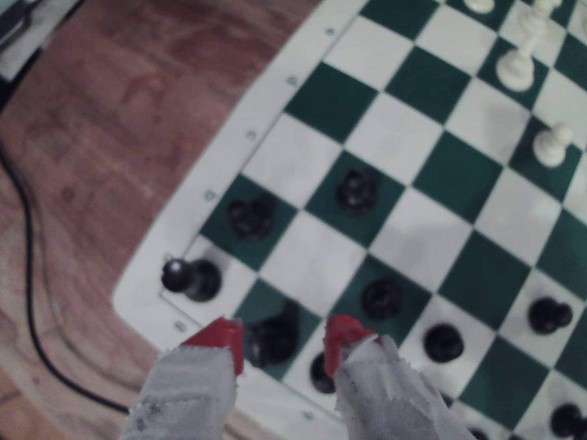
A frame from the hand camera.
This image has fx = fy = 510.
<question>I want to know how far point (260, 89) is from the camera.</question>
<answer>24.3 cm from the camera.</answer>
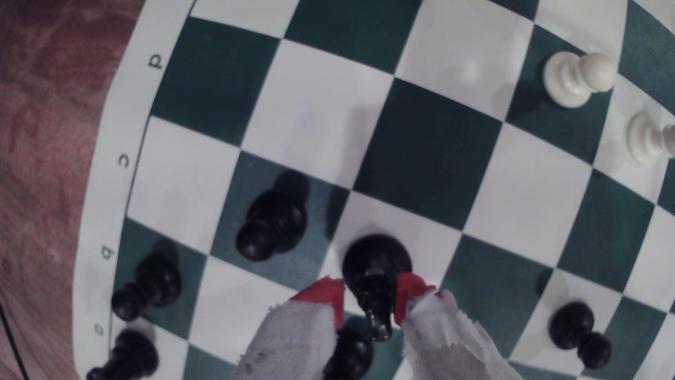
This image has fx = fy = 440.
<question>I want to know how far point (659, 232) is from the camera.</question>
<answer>12.7 cm from the camera.</answer>
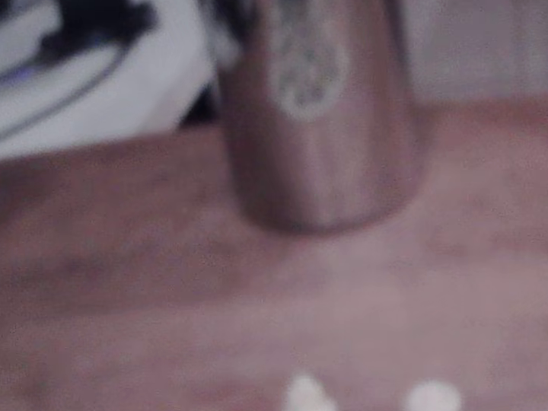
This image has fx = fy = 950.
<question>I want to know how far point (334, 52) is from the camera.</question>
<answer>40.1 cm from the camera.</answer>
